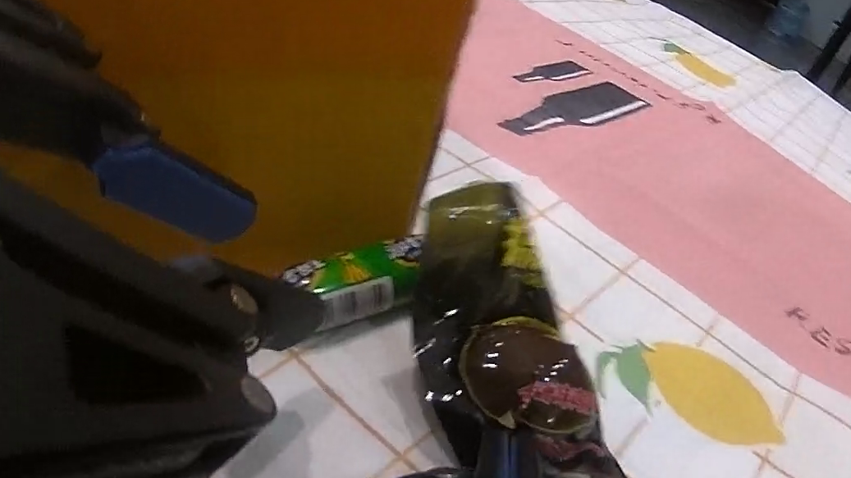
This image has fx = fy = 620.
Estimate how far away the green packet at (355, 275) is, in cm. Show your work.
Actual size ≈ 2.2 cm
Opposite edges: (349, 251), (367, 317)
Size in the image = √((367 - 349)² + (317 - 251)²) = 68 px
Distance = focal length · actual size / size in the image = 620 · 2.2 / 68 = 20.1 cm
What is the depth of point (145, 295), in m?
0.079
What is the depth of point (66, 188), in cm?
14.0
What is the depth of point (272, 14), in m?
0.142
